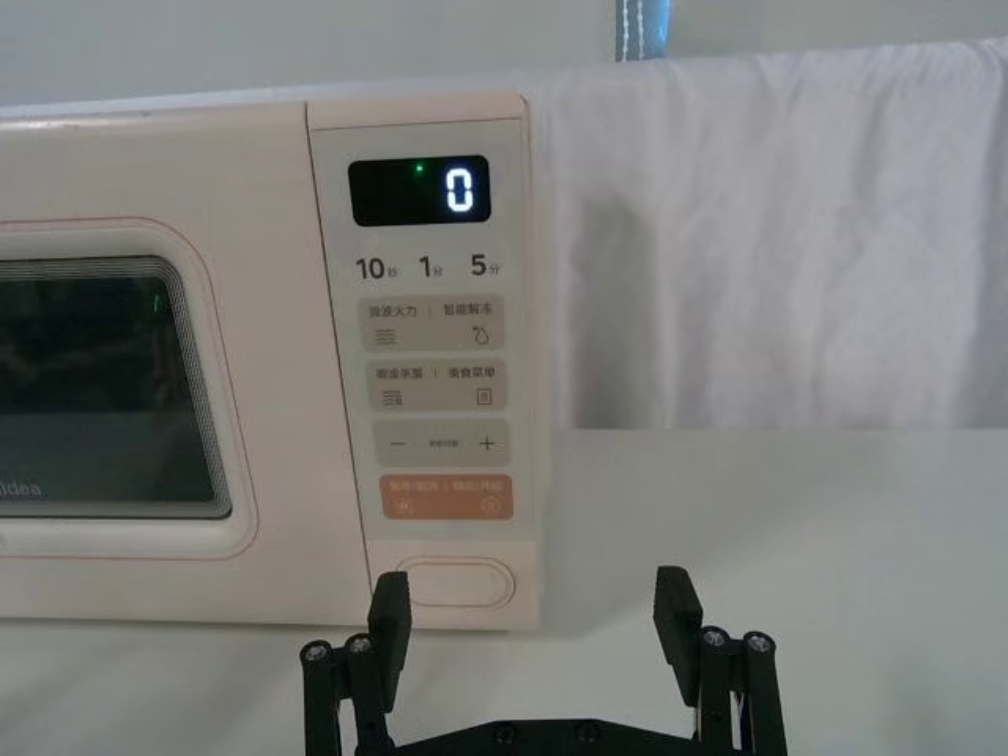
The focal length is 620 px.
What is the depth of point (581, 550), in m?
0.38
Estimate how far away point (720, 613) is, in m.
0.32
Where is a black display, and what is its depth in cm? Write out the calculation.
Position in the image: (407, 189)
Edge pixels: (352, 193), (489, 188)
Size in pixels = sqrt((489 - 352)^2 + (193 - 188)^2) = 137 px
Physical size: about 5.1 cm
Distance from the camera = focal length * physical size / size in pixels = 620 * 5.1 / 137 = 23.1 cm
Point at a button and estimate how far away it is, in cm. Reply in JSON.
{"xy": [443, 581], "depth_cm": 29.2}
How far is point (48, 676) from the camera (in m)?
0.30
